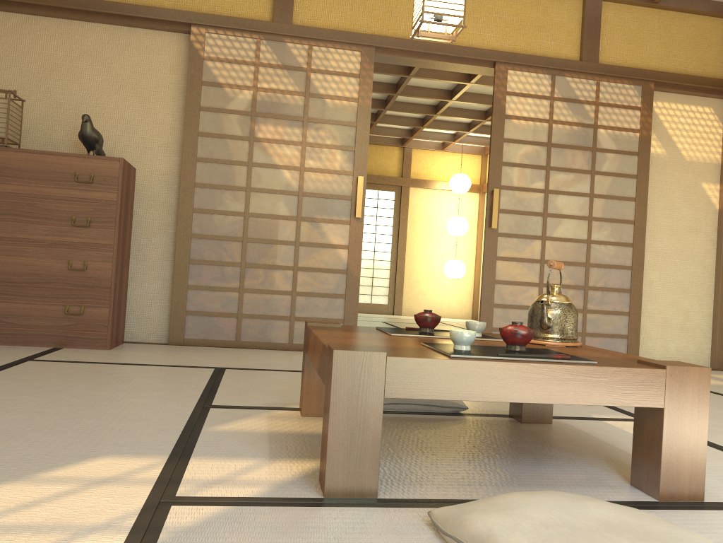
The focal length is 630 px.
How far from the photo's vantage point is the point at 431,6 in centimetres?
308

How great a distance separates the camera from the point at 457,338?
171 centimetres

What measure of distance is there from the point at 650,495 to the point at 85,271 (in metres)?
3.34

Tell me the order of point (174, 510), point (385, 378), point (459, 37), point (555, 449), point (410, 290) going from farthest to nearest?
point (410, 290), point (459, 37), point (555, 449), point (385, 378), point (174, 510)

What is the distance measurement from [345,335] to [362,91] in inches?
118

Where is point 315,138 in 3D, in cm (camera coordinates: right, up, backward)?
(-33, 96, -456)

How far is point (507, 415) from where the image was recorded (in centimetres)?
262

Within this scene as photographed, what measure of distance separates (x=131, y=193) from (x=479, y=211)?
7.67 m

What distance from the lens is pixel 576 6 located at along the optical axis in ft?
16.4

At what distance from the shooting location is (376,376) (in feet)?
4.93

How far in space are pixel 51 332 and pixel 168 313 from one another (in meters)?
0.84

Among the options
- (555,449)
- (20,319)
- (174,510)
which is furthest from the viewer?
(20,319)

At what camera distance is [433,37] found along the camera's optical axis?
3.19 m

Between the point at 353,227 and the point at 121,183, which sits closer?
the point at 121,183

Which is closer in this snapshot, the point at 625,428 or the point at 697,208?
the point at 625,428

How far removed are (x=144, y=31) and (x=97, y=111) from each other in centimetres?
67

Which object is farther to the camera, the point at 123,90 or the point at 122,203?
the point at 123,90

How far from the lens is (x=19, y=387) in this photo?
99.9 inches

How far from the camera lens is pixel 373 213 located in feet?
35.2

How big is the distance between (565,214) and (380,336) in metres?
3.24

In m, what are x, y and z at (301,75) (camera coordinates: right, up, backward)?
(-0.43, 1.42, -4.54)

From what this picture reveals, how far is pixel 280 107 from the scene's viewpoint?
4515mm

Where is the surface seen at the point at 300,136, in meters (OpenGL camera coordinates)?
(-0.44, 0.98, -4.53)
